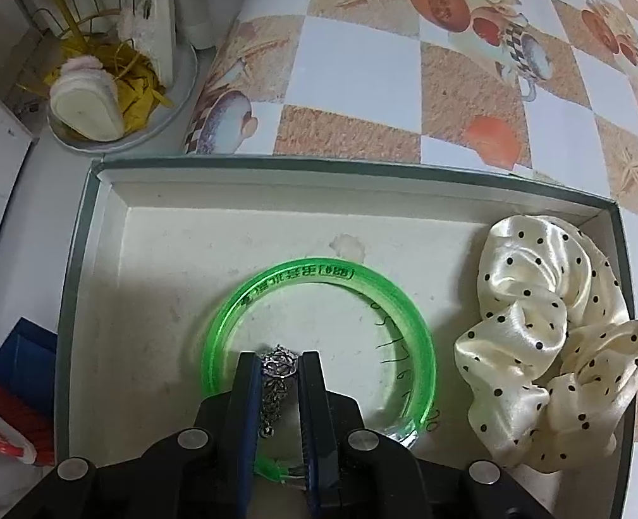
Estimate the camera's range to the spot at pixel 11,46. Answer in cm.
It's roughly 70.6 centimetres from the lens.
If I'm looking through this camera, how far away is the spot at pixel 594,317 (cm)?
12.1 centimetres, roughly.
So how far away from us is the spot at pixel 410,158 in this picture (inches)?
Maybe 6.6 inches.
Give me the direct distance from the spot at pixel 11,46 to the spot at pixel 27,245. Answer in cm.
60.5 centimetres
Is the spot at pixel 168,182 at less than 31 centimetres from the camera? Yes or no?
Yes.
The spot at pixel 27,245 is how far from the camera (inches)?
Close to 26.8 inches.
